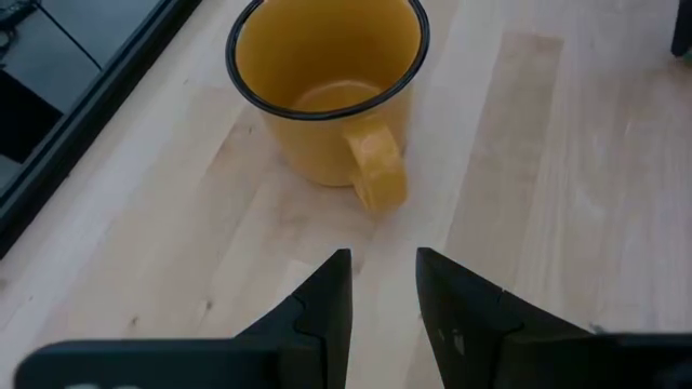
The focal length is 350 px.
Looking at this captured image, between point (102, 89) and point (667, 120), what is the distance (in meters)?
0.459

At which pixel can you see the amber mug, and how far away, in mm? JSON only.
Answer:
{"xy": [329, 92], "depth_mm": 285}

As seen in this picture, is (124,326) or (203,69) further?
(203,69)

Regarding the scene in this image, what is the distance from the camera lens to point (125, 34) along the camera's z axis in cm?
171.5

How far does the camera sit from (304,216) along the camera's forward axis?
0.832ft

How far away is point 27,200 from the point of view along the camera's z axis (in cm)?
26.9

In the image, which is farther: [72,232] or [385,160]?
[72,232]

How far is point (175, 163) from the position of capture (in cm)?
28.4

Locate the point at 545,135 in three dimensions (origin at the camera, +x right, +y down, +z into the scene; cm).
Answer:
(14.8, -4.7, 26.2)

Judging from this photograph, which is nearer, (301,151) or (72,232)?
(301,151)

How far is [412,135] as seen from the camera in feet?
0.897

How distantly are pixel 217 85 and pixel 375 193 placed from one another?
0.206 metres

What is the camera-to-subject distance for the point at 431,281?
0.090m

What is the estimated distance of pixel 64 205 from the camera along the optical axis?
0.909ft

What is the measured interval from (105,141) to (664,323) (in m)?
0.426

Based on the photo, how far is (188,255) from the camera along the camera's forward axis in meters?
0.250

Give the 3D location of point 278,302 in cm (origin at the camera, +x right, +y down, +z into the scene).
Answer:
(-4.6, 6.8, 23.0)

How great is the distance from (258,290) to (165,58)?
25.0 centimetres
